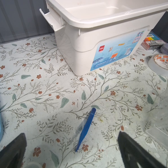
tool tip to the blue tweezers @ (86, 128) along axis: 8.8 cm
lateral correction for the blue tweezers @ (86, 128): right by 3.4 cm
